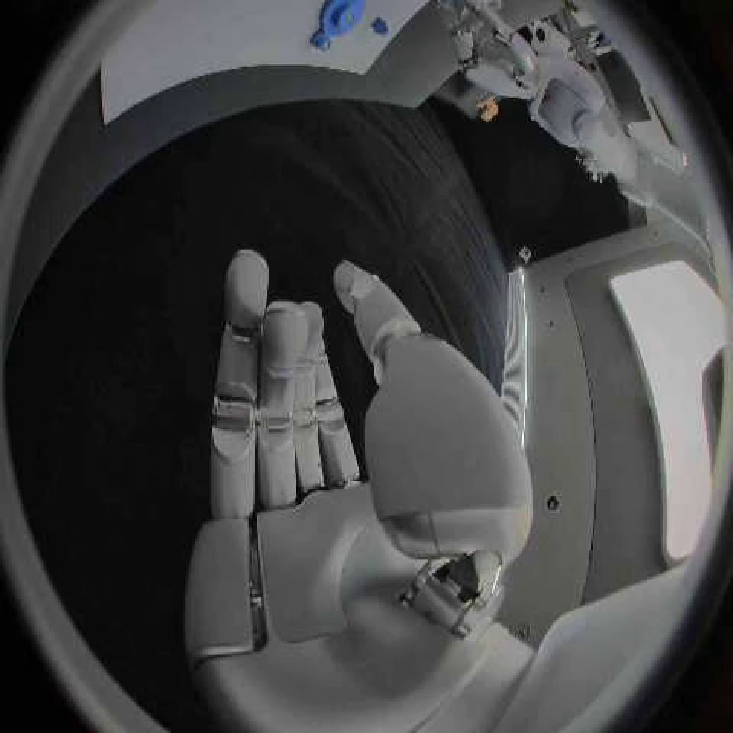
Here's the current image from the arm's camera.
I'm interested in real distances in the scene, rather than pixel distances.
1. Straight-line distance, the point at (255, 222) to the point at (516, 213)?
275.6 cm.
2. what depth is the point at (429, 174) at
120.0 cm.
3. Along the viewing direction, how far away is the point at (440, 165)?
134.1 cm.
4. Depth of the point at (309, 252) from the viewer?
63.5 cm.
